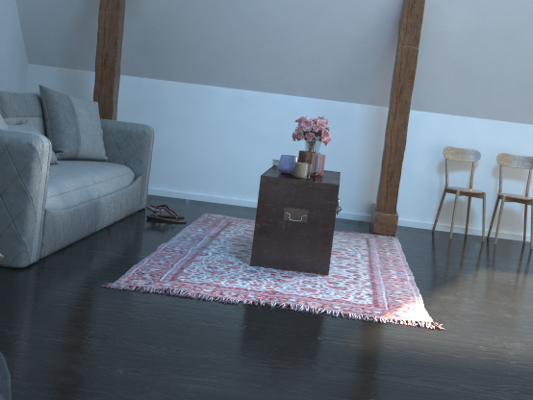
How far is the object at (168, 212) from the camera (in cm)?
591.3
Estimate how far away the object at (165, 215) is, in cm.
575.5
